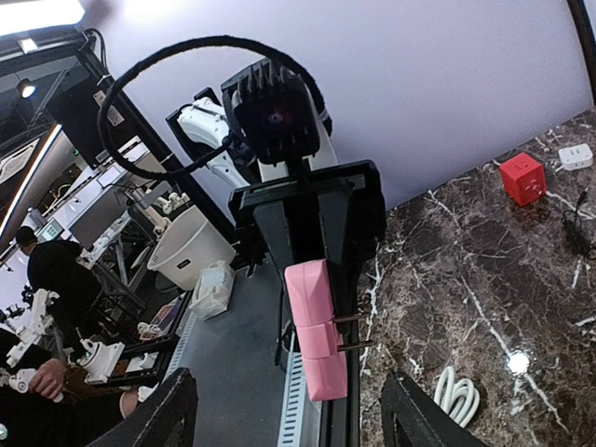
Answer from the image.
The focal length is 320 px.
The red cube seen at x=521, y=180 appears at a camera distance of 16.4 inches.
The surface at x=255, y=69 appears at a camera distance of 5.7 inches.
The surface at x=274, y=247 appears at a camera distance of 6.9 inches.
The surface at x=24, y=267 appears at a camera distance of 98.1 inches.
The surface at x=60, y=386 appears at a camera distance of 22.1 inches.
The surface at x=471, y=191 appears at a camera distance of 21.8 inches.
